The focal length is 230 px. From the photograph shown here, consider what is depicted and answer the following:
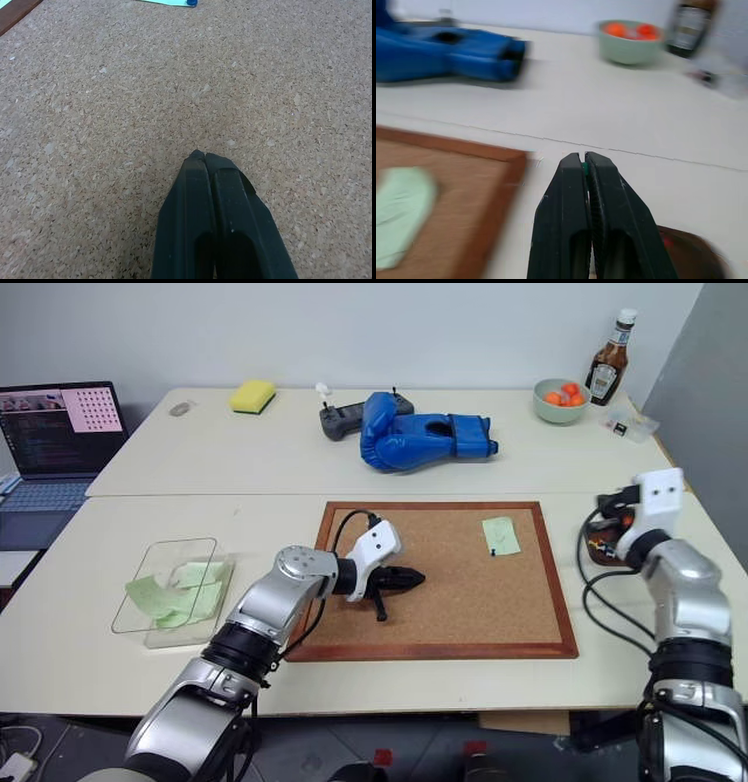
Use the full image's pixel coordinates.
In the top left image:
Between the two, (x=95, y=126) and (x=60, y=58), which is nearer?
(x=95, y=126)

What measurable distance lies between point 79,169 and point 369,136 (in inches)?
5.63

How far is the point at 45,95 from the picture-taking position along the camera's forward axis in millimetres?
126

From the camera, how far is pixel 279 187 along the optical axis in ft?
0.335

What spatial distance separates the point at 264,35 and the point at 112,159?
124mm

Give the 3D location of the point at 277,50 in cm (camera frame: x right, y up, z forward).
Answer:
(5.8, 5.8, 14.3)

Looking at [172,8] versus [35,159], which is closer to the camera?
[35,159]

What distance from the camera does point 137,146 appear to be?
0.366 ft

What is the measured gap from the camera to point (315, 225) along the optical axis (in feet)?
0.310

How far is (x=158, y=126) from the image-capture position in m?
0.116

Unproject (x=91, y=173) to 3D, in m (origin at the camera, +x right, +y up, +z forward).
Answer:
(-0.043, -0.015, 0.105)

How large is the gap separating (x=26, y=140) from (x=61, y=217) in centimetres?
4.5

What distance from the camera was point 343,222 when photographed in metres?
0.095

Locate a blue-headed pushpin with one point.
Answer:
[192,2]

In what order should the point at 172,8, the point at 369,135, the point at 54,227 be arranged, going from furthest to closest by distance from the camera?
1. the point at 172,8
2. the point at 369,135
3. the point at 54,227

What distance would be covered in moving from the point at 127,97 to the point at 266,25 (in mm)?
107

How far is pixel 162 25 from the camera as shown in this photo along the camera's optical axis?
0.154 metres

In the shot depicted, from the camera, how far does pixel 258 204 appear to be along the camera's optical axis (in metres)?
0.071
